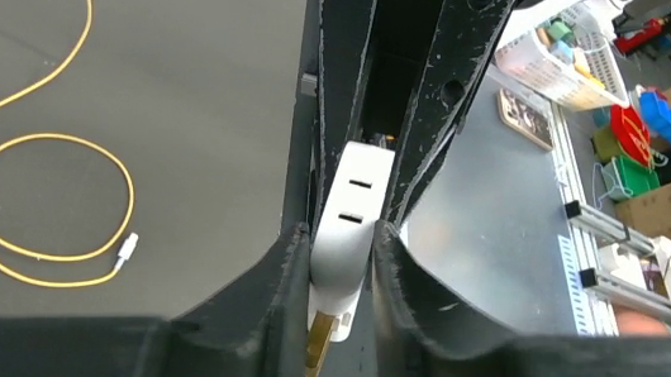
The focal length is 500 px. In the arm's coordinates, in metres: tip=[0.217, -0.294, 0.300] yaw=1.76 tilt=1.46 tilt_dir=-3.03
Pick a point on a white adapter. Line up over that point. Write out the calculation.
White adapter: pixel (351, 197)
Spot straight below the gripper: (340, 233)
Gap right in the picture ≈ 0.000 m
Gap up in the picture ≈ 0.009 m
Picture right, in the arm's axes = (cos(yaw), sin(yaw)) = (cos(1.76), sin(1.76)) = (-0.188, 0.982)
Picture up, in the arm's axes = (-sin(yaw), cos(yaw)) = (-0.982, -0.188)
Move = gap right × picture right + gap up × picture up = 0.000 × (-0.188, 0.982) + 0.009 × (-0.982, -0.188) = (-0.009, -0.002) m
New position = tip + move = (0.217, -0.294) + (-0.009, -0.002) = (0.208, -0.296) m
Length of the move = √((-0.009)² + (-0.002)²) = 0.009 m
Lined up before moving (within 0.02 m)? 0.009 < 0.02, so yes
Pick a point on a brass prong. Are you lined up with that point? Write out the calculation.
Brass prong: pixel (320, 344)
Spot straight below the gripper: (340, 233)
Gap right in the picture ≈ 0.005 m (measured parallel to the ground, though from here the point appears left of the landing spot)
Gap up in the picture ≈ -0.029 m
Picture right, in the arm's axes = (cos(yaw), sin(yaw)) = (cos(1.76), sin(1.76)) = (-0.188, 0.982)
Picture up, in the arm's axes = (-sin(yaw), cos(yaw)) = (-0.982, -0.188)
Move = gap right × picture right + gap up × picture up = 0.005 × (-0.188, 0.982) + (-0.029) × (-0.982, -0.188) = (0.028, 0.010) m
New position = tip + move = (0.217, -0.294) + (0.028, 0.010) = (0.245, -0.284) m
Length of the move = √(0.028² + 0.010²) = 0.030 m
Lined up (within 0.02 m)? 0.030 ≥ 0.02, so no
